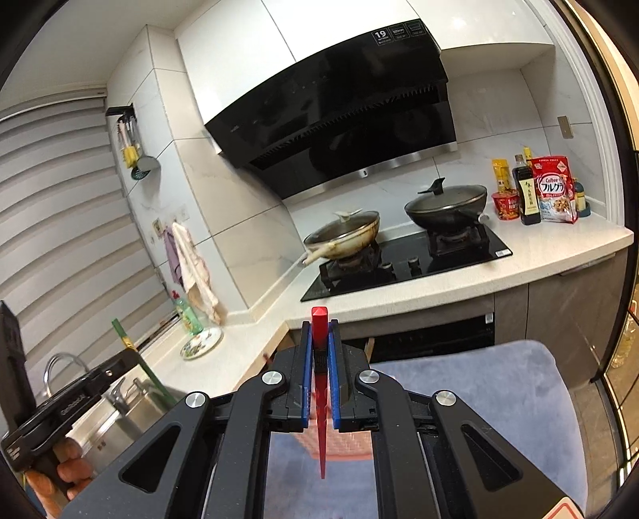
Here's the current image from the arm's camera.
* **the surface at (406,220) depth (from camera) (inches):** 44.9
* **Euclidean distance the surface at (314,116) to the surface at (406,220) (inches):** 25.8
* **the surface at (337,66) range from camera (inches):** 23.6
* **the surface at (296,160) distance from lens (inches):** 40.1
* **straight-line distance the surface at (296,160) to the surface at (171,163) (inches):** 21.0
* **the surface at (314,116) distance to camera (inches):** 30.0
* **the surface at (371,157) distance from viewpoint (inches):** 38.7
